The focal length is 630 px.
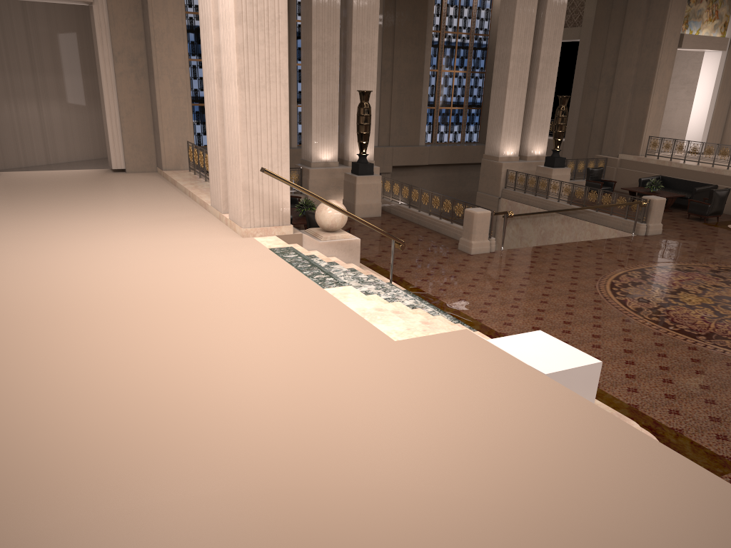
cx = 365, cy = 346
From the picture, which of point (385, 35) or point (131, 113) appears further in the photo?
point (385, 35)

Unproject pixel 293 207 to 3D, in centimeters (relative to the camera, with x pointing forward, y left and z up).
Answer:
(1349, 155, 296)

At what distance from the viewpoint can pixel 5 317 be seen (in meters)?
5.68

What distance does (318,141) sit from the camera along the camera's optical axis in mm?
15398

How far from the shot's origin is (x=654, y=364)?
759 centimetres

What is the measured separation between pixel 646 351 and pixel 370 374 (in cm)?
471

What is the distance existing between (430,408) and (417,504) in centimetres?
109

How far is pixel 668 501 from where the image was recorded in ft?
11.5

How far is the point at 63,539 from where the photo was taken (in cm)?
305

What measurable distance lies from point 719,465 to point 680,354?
2.64m

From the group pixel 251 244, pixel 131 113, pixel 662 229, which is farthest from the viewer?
pixel 662 229

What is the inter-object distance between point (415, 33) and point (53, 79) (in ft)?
39.8

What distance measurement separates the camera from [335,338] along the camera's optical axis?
5501 millimetres

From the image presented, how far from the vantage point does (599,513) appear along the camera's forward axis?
11.1 feet

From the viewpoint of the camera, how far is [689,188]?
58.0 feet

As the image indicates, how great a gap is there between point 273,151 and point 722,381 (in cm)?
627

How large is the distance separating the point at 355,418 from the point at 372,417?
112 mm

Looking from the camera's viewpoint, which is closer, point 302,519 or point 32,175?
point 302,519

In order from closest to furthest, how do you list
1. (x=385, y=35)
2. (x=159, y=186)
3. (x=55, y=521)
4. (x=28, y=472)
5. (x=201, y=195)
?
1. (x=55, y=521)
2. (x=28, y=472)
3. (x=201, y=195)
4. (x=159, y=186)
5. (x=385, y=35)

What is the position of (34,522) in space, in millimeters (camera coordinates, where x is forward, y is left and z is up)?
(3159, 1662, -887)

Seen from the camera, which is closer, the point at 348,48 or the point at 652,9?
the point at 348,48

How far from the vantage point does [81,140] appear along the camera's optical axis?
19.6m

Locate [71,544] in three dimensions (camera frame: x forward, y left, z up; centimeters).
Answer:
(302, 141, -96)
